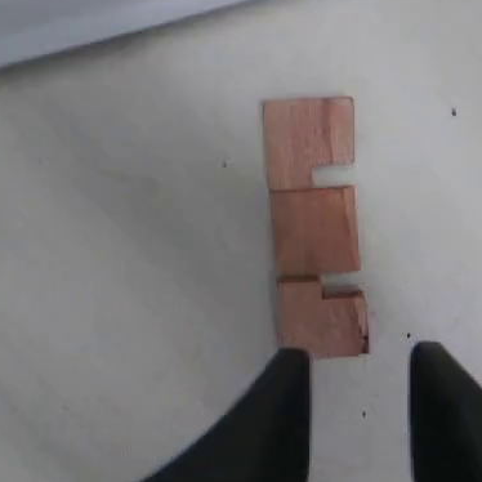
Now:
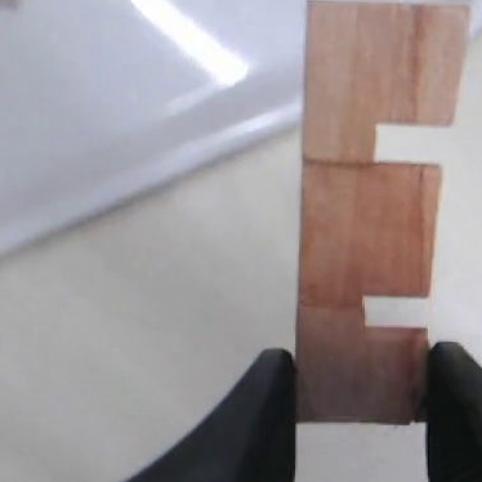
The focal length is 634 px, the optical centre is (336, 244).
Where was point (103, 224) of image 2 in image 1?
[95, 66]
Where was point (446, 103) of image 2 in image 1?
moved
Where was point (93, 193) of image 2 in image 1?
[86, 24]
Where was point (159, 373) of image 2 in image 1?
[145, 253]
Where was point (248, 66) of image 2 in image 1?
out of view
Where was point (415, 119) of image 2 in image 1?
moved
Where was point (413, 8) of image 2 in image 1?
moved
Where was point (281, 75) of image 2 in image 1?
out of view
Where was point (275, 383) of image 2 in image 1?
on the gripper
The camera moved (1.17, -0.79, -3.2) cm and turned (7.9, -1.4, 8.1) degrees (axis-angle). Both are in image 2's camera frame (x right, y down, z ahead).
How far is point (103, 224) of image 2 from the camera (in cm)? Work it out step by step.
Same point in image 1: (95, 66)
Lens distortion: small
Corrected for the turn = (95, 66) rotated by (-7.9, 1.4, -8.1) degrees = (102, 191)
Disparity in y = 191 - 224 = -33 px
Pixels from centre = 191 - 244 = -53 px
Depth = (focal length · move down - pixels from centre · move ahead) / disparity = (634 · (-0.79) - (-53) · (-3.2)) / (-33) = (-500.86 - 169.6) / (-33) = -670.46 / (-33) = 20.3 cm
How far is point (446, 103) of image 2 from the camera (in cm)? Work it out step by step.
Same point in image 1: it moved, so can't triangulate
Depth ≈ 11.1 cm
